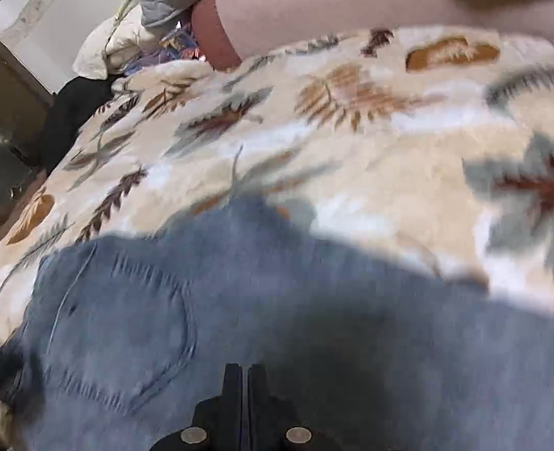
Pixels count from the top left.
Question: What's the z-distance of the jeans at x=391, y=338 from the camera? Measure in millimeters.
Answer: 139

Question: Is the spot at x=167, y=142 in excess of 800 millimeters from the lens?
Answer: No.

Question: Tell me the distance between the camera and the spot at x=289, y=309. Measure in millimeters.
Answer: 174

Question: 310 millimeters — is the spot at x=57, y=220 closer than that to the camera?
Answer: No.

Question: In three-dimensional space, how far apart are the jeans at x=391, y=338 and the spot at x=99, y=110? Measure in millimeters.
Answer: 859

